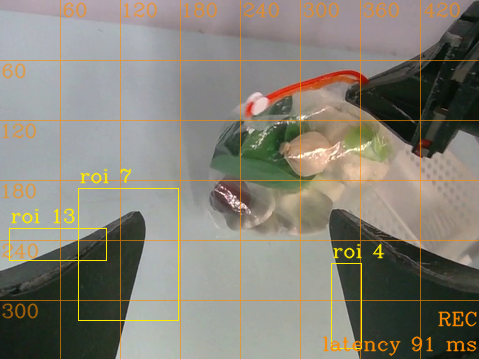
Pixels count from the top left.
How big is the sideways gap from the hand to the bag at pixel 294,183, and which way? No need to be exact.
right: 6 centimeters
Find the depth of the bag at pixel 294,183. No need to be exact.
35 centimeters
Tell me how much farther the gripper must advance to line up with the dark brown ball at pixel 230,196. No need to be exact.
15 centimeters
